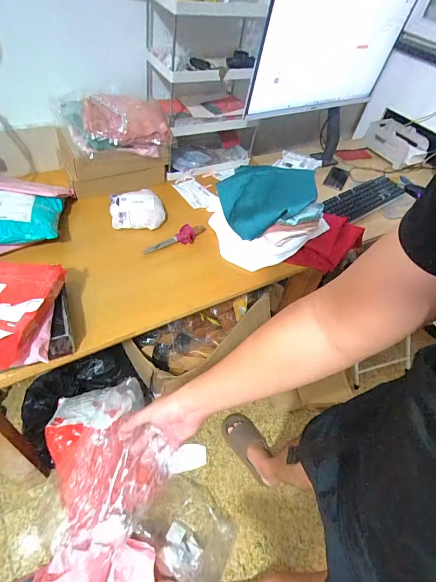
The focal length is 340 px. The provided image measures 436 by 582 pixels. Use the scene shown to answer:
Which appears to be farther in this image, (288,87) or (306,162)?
(288,87)

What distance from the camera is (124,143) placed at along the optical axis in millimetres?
972

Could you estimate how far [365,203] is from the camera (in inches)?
48.64

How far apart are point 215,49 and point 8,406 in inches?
59.28

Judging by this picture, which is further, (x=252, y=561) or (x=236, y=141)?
(x=236, y=141)

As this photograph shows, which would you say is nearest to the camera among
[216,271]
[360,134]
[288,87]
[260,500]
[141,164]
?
[216,271]

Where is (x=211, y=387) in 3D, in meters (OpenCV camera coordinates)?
(-0.009, 0.145, 0.512)

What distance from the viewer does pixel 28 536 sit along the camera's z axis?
1074 mm

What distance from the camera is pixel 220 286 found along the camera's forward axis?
89.7 centimetres

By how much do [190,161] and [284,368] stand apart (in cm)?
99.7

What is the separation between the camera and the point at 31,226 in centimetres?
84.5

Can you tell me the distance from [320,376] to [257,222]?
1.899 ft

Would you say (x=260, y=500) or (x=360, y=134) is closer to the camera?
(x=260, y=500)

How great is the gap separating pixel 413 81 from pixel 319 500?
5.162 ft

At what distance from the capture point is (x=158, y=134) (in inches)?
39.93

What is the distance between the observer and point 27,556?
3.431ft

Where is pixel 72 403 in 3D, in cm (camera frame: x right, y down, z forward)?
(-46.2, 35.6, 108.2)

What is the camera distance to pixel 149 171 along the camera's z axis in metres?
1.089

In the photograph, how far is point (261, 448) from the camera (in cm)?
123.1

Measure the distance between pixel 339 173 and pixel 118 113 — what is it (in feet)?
2.923

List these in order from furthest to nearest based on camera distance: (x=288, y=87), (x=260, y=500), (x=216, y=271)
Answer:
(x=288, y=87) > (x=260, y=500) > (x=216, y=271)

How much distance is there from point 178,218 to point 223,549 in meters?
1.063

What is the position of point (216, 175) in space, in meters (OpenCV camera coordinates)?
(-0.007, -0.422, 1.252)
